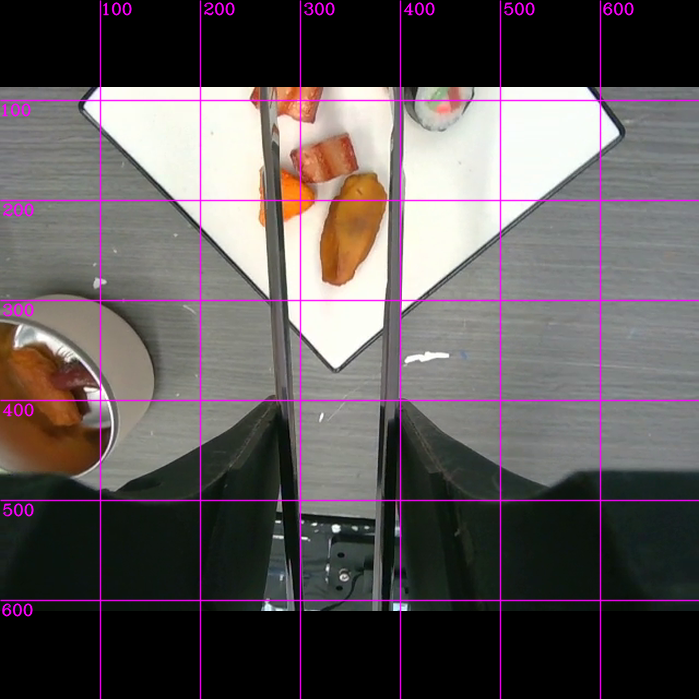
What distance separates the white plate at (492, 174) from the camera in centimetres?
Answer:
24.6
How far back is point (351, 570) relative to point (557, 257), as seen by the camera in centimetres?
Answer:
10.4
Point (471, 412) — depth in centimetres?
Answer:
32.1
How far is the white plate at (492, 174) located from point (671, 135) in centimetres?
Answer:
10.7
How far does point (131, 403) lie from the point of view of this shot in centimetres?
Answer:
28.2
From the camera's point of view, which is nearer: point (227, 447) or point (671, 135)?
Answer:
point (227, 447)
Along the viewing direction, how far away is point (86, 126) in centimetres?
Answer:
25.9
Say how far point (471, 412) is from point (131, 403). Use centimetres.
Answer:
23.9
